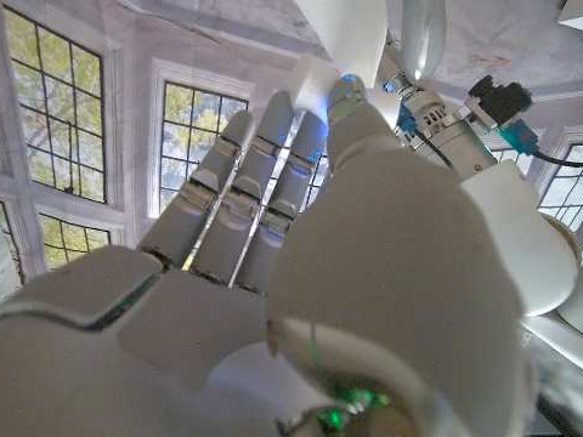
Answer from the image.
> From where the camera is, is the surface at (477, 112) the more distant one compared to the surface at (153, 197)?
Nope
> From where the camera is, is the surface at (156, 32) the more distant one compared to the surface at (451, 52)?
Nope
> From where the camera is, is the surface at (158, 170) the more distant one compared to the surface at (558, 120)?
Nope
> What's the camera's distance to the surface at (6, 57), in inches? Answer in a sentence.
The surface at (6, 57) appears at a camera distance of 17.9 inches.
> Give an estimate of the distance between the surface at (153, 197) and the surface at (451, 52). Measure in inches. Answer in a sentence.
The segment joining the surface at (153, 197) and the surface at (451, 52) has a length of 27.7 inches.
